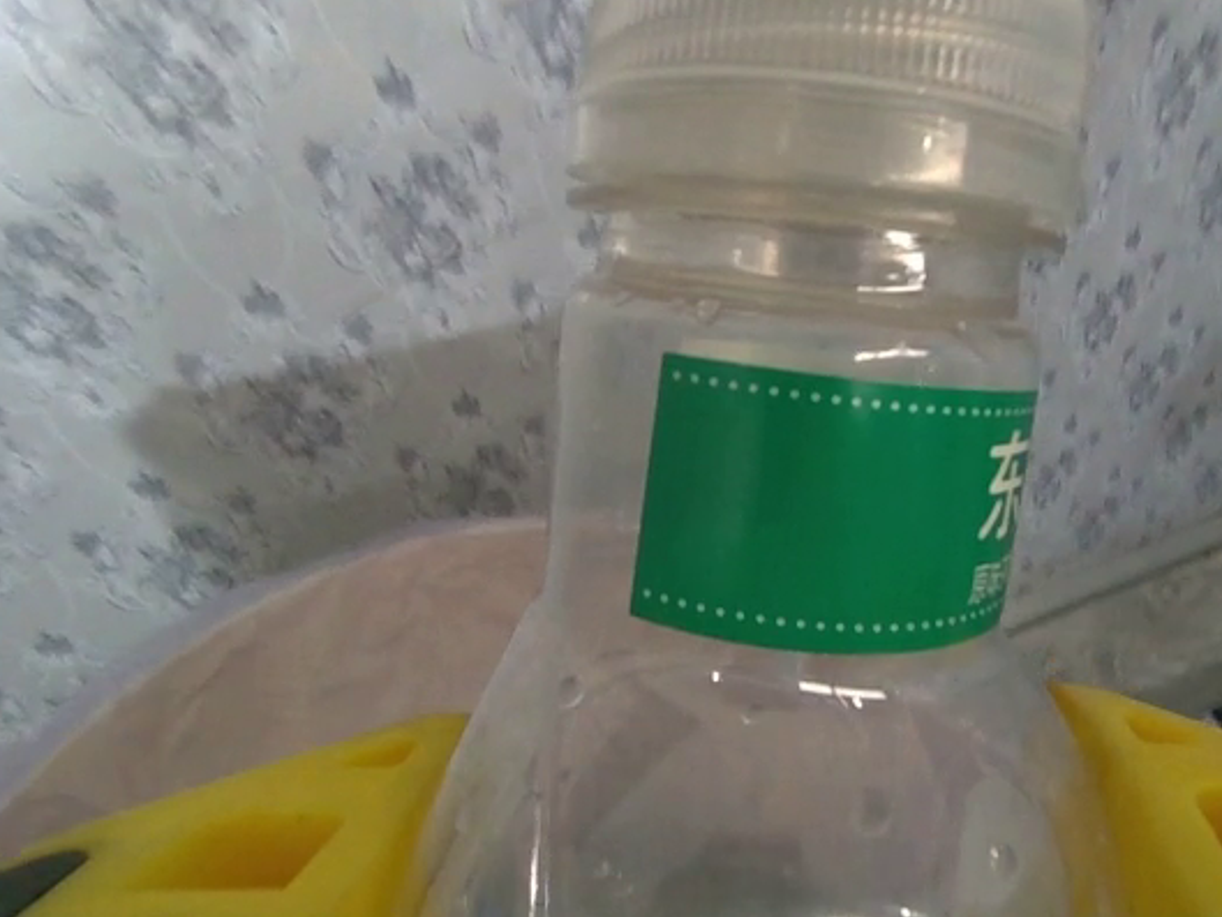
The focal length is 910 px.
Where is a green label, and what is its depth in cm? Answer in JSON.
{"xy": [828, 516], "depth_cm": 6.8}
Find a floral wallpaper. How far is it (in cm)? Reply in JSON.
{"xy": [285, 245], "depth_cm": 29.6}
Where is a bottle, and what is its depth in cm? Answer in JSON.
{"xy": [761, 742], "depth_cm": 6.8}
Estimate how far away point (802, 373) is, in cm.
6.7
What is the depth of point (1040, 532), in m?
0.624
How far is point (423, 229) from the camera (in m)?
0.312
